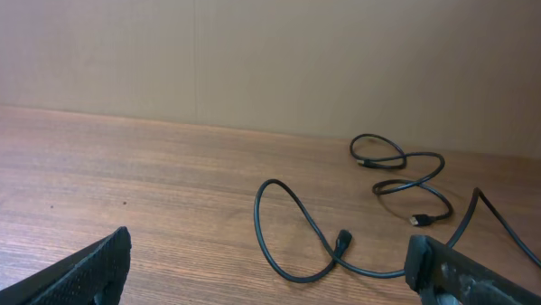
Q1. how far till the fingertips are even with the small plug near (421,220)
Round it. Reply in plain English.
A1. Only counting the approach direction, the small plug near (421,220) is forward of the fingertip plane by 0.24 m.

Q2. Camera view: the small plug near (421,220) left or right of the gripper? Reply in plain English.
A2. From the hand's current position, the small plug near (421,220) is to the right.

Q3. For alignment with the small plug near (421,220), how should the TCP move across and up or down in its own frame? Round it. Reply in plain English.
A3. Aligning the claw with the small plug near (421,220) in the tool frame takes 0.20 m right and 0.19 m down.

